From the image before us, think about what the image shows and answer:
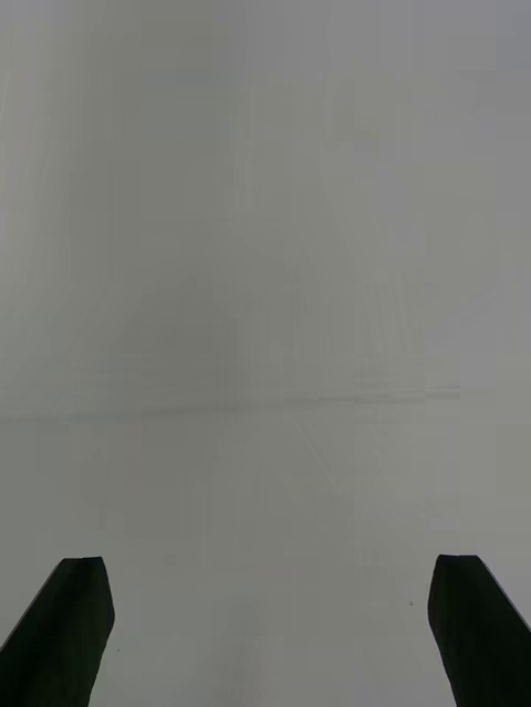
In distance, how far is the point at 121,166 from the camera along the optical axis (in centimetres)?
30.5

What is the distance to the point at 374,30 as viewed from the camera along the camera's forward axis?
0.33 meters

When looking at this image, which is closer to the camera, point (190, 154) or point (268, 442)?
point (268, 442)

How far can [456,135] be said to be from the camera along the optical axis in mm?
299

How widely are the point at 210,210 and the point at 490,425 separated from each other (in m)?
0.22

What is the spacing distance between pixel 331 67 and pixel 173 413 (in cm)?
27.9

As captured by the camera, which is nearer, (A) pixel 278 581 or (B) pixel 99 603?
(B) pixel 99 603

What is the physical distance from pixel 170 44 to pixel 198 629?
0.40 metres

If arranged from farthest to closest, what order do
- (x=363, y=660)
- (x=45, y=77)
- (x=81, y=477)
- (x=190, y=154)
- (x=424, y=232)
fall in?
(x=45, y=77)
(x=190, y=154)
(x=424, y=232)
(x=81, y=477)
(x=363, y=660)

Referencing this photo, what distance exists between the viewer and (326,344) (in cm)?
25.8

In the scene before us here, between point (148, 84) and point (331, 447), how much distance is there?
298 mm

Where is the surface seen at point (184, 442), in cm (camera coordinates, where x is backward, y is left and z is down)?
(-24.5, 4.3, 4.9)

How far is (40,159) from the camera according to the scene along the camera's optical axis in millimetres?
310

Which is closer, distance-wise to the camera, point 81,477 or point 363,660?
point 363,660

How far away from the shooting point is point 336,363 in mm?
254

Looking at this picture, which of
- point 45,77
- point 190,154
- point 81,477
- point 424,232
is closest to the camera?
point 81,477

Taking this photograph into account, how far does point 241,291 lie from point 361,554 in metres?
0.16

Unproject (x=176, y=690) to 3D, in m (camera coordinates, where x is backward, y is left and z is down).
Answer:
(-0.210, 0.041, 0.164)

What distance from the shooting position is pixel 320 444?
0.791ft

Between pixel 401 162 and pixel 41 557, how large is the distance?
0.33 metres

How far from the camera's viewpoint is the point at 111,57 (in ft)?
1.10

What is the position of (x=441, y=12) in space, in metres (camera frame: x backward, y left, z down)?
(-0.334, -0.141, -0.266)

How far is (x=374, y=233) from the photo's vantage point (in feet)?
0.92
